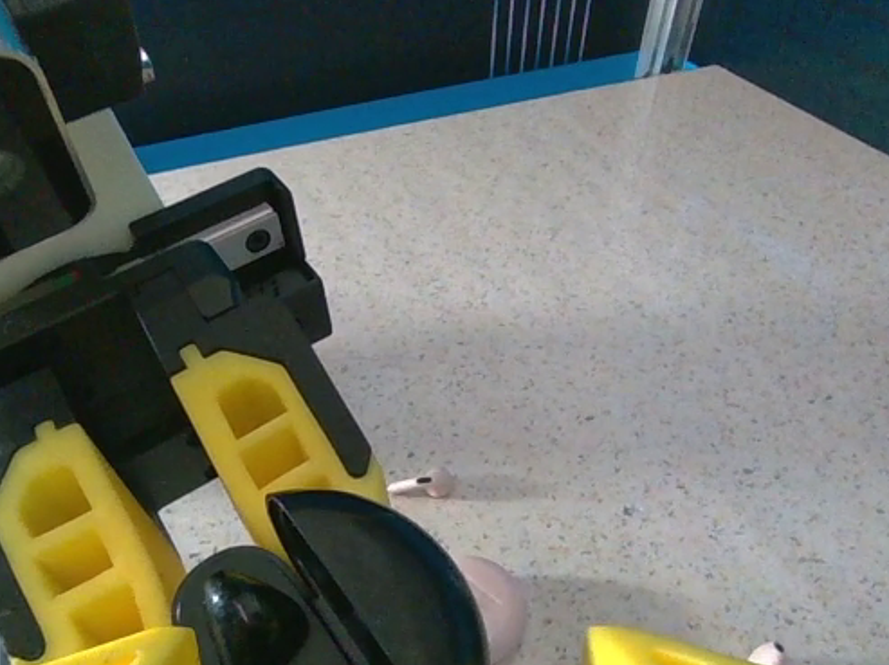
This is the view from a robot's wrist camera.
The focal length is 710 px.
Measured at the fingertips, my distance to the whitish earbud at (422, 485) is 0.269m.
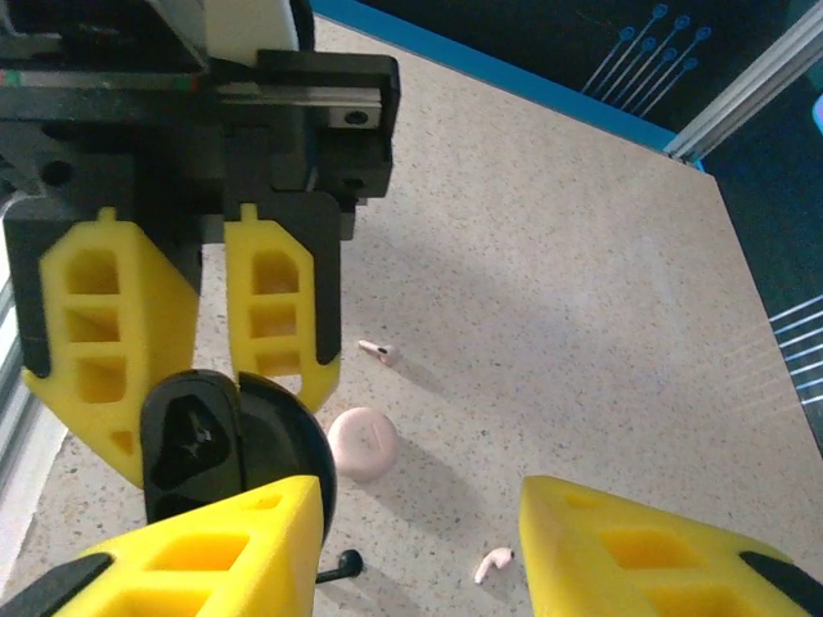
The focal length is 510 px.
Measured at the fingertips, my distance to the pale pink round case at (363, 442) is 0.250m.
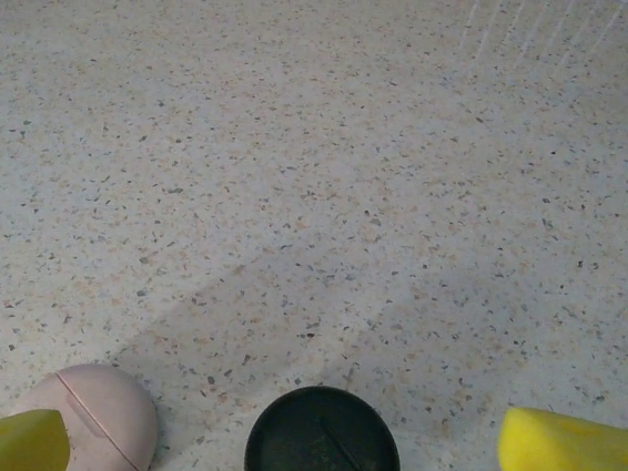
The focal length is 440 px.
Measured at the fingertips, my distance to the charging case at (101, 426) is 0.072m.
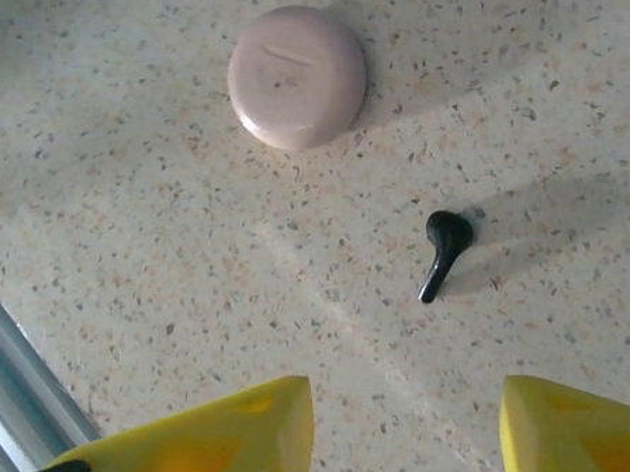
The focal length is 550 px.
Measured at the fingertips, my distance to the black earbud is 0.091m.
